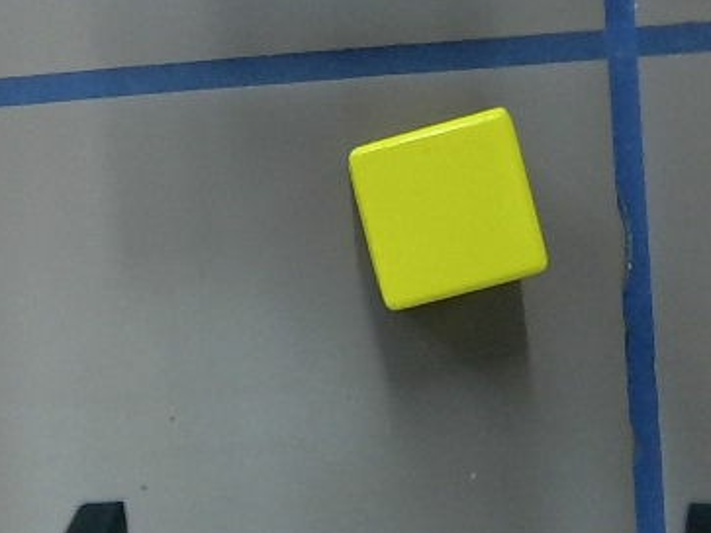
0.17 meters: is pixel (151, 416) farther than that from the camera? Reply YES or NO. YES.
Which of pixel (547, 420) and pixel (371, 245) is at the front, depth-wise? pixel (371, 245)
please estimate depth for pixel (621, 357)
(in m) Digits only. 0.332
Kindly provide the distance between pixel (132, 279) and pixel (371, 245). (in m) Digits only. 0.101
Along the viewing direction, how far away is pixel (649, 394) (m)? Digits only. 0.333
